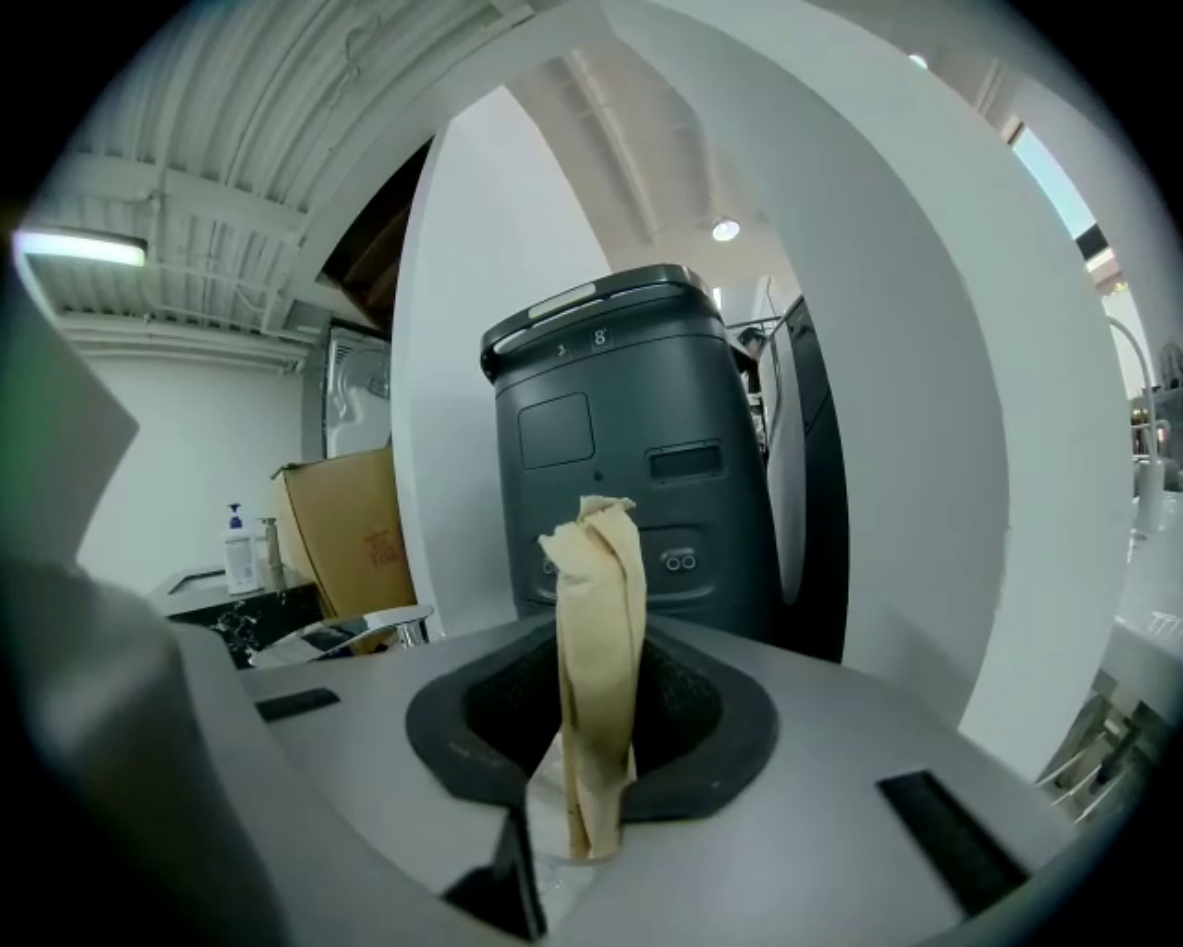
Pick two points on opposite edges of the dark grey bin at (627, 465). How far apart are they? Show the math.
Actual span ≈ 50.1 cm
Edge pixels: (502, 481), (759, 445)
Span in the image = √((759 - 502)² + (481 - 445)²) = 260 px
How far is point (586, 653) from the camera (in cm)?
8.4
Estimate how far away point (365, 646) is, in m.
0.510
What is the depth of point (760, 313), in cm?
470.1
